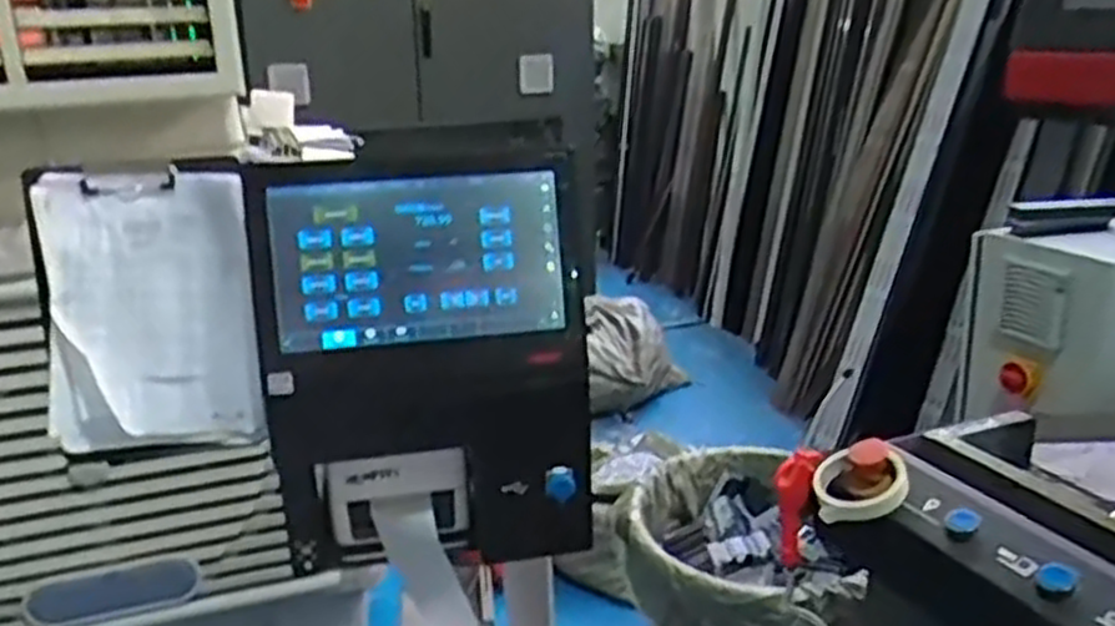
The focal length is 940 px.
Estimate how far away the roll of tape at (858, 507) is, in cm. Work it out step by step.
Edges: (812, 485), (909, 485)
Real size: about 9.9 cm
Size in the image = 909 - 812 = 97 px
Distance from the camera = focal length * real size / size in the image = 940 * 9.9 / 97 = 95.9 cm
